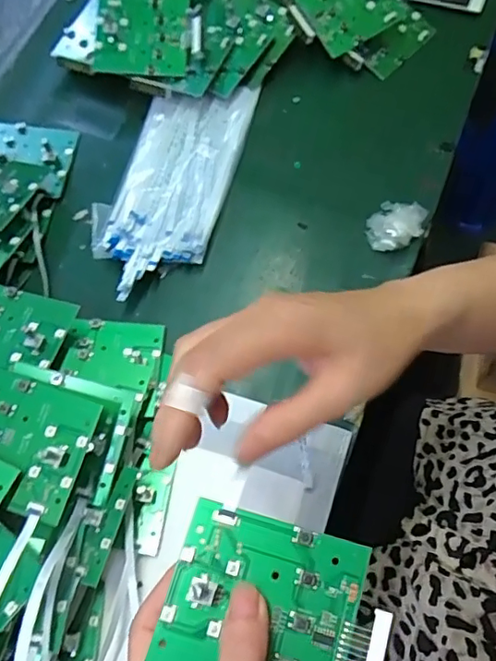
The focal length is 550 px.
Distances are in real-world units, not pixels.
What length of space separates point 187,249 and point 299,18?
25.7 centimetres

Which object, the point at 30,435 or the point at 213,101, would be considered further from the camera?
the point at 213,101

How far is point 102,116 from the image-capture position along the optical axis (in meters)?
0.562

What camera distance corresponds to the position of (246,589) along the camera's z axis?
8.59 inches

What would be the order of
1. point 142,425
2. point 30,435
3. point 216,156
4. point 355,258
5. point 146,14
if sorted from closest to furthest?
point 30,435
point 142,425
point 355,258
point 216,156
point 146,14

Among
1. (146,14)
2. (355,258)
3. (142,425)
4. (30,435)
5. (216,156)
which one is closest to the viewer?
(30,435)

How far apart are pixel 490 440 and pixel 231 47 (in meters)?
0.416

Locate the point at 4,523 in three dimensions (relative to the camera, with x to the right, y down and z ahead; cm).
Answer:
(-14.0, 11.4, 31.0)

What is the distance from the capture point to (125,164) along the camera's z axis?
1.629 feet

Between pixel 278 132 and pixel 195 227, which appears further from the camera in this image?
pixel 278 132

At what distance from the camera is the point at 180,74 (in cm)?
51.9

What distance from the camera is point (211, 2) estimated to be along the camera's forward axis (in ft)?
1.906

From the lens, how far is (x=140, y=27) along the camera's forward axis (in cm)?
53.9

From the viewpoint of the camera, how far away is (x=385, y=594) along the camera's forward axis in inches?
15.48

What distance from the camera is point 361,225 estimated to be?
46.2cm

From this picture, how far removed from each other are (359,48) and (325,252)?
0.218 m

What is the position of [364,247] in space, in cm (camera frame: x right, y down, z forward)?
(9.5, -6.3, 44.9)

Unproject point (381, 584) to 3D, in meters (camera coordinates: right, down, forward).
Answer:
(0.105, 0.201, 0.401)

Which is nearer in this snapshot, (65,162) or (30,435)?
(30,435)

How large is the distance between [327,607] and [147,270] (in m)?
0.295

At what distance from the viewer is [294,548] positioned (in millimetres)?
228

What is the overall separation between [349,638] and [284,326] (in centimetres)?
13.2

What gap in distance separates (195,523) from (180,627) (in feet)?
0.140
